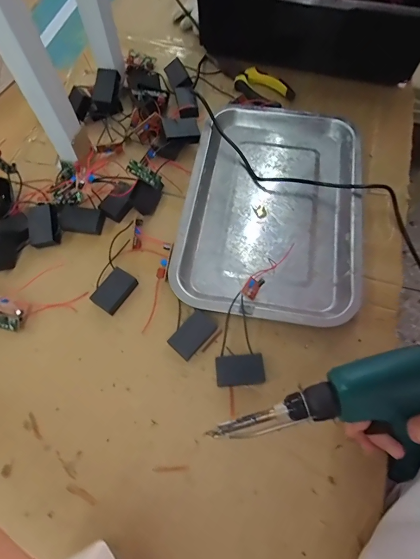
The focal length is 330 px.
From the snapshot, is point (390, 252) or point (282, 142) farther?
point (282, 142)

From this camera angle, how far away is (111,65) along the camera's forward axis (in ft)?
1.549

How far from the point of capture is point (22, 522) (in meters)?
0.300

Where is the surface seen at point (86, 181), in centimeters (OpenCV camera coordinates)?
(-13.8, -11.1, 37.4)

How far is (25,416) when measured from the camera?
0.335 metres

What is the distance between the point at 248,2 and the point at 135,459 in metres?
0.587

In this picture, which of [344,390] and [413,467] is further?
[413,467]

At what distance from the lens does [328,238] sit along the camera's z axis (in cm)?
41.0

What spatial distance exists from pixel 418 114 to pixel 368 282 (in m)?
0.954

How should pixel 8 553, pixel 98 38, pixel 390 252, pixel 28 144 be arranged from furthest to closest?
pixel 28 144 → pixel 98 38 → pixel 390 252 → pixel 8 553

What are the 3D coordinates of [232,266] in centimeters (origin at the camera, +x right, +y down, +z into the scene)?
(2.7, -1.6, 39.5)

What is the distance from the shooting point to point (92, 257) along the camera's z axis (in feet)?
1.316

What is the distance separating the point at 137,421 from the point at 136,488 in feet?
0.186

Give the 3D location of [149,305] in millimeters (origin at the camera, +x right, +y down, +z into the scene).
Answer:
(-69, 29, 378)

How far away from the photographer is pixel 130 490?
1.005 ft

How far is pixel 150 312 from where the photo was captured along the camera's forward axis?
37.3cm

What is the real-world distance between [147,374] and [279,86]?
0.450 metres

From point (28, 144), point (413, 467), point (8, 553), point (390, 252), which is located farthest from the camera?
point (28, 144)

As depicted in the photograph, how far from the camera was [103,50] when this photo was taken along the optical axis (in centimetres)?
45.5

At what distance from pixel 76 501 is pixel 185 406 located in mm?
127

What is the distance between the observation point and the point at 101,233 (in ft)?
1.368

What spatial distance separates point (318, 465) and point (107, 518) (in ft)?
0.647

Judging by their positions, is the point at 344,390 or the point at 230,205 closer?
the point at 344,390
